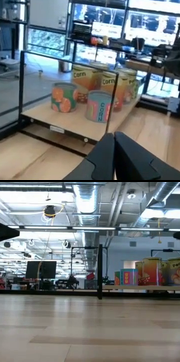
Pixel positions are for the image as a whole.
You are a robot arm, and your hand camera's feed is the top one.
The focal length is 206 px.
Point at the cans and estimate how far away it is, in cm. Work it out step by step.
Position in the image: (95, 94)
Endpoints: (87, 105), (109, 107)
Span in the image = sqrt((109 - 87)^2 + (107 - 105)^2) = 22 px
Real span: about 5.2 cm
Distance = focal length * real span / span in the image = 206 * 5.2 / 22 = 48.7 cm
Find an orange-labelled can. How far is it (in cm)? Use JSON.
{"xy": [65, 97], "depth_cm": 47.8}
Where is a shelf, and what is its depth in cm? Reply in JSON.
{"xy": [40, 114], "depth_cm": 45.5}
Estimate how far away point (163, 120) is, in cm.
66.4
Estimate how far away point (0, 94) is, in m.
2.724
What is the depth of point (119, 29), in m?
3.679
